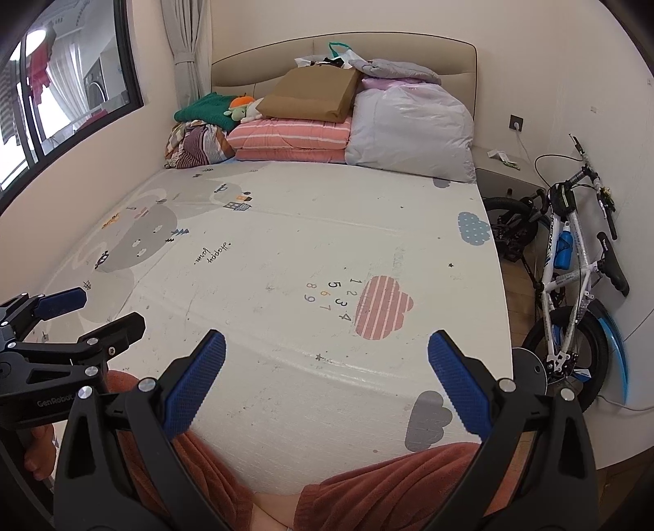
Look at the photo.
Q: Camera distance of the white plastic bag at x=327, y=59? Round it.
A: Around 39in
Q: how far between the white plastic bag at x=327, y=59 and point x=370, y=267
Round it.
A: Around 45in
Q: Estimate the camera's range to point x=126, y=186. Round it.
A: Around 44in
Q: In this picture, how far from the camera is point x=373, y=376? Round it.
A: Around 15in
